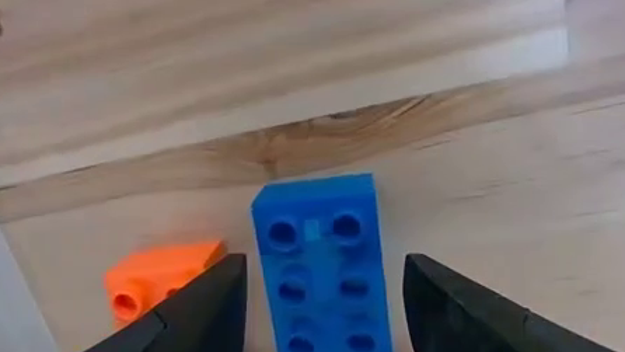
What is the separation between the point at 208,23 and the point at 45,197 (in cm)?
8.0

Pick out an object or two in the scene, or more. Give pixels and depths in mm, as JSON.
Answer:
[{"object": "orange block", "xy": [160, 282], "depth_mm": 127}, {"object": "long blue block", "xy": [318, 289], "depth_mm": 119}]

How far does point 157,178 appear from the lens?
0.461 ft

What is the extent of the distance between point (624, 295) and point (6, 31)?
0.199m

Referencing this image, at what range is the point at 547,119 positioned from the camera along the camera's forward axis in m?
0.125

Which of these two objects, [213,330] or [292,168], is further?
[292,168]

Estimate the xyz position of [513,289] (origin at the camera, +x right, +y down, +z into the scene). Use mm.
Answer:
(60, 34, 137)

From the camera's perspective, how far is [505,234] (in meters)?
0.133

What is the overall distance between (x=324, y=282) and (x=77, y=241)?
0.089 meters

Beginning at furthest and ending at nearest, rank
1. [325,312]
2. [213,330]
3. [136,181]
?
[136,181]
[325,312]
[213,330]

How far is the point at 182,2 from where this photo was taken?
5.00 inches

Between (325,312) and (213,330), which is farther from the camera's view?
(325,312)

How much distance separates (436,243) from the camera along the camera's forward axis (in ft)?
0.446

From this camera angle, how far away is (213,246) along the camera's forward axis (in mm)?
139

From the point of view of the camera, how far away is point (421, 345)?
94mm

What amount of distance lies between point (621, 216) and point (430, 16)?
76 mm

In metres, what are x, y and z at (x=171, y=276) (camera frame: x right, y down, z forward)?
(-0.040, 0.029, 0.126)

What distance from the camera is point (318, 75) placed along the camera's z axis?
12.8cm
